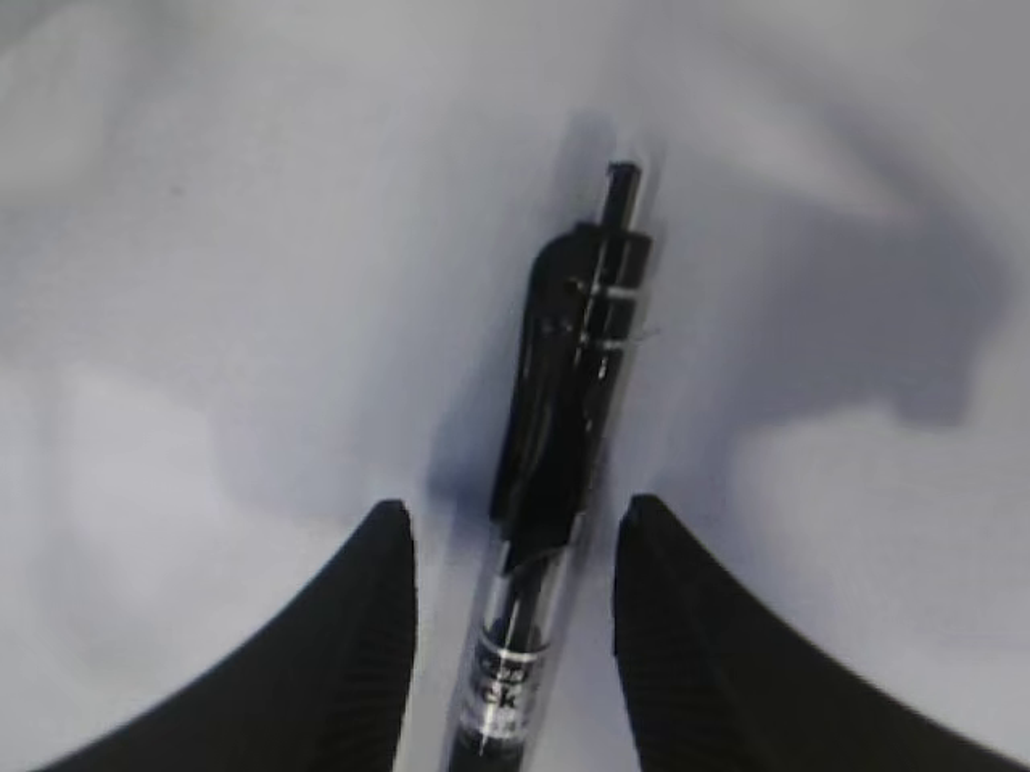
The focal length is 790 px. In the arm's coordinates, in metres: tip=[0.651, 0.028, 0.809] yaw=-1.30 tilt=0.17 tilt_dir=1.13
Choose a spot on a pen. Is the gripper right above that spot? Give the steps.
Pen: at (588, 274)
Going straight down, the gripper lands at: (511, 520)
Gap right in the image ≈ 0.011 m
Gap up in the image ≈ 0.039 m
Image right, in the arm's axes = (cos(yaw), sin(yaw)) = (cos(-1.30), sin(-1.30)) = (0.267, -0.964)
Image up, in the arm's axes = (-sin(yaw), cos(yaw)) = (0.964, 0.267)
Move = gap right × image right + gap up × image up = 0.011 × (0.267, -0.964) + 0.039 × (0.964, 0.267) = (0.041, 0.000) m
Goal = tip + move = (0.651, 0.028) + (0.041, 0.000) = (0.692, 0.028) m
Length of the move = √(0.041² + 0.000²) = 0.041 m
Lined up (within 0.02 m)? 0.041 ≥ 0.02, so no
